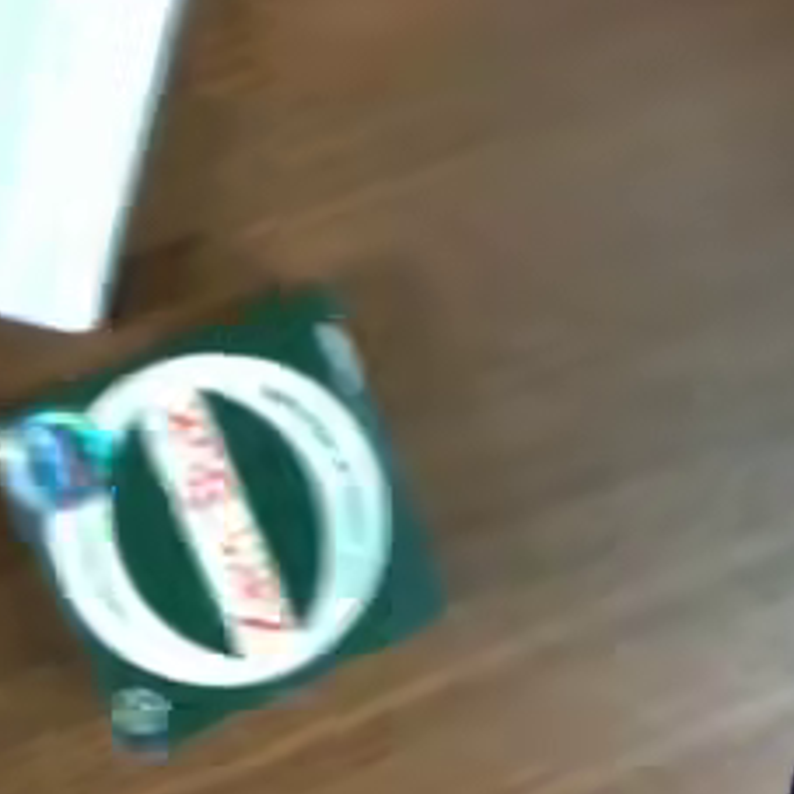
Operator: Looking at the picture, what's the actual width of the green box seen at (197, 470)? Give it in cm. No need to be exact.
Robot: Around 6 cm
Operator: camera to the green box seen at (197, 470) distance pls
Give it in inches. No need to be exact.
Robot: Around 8 in
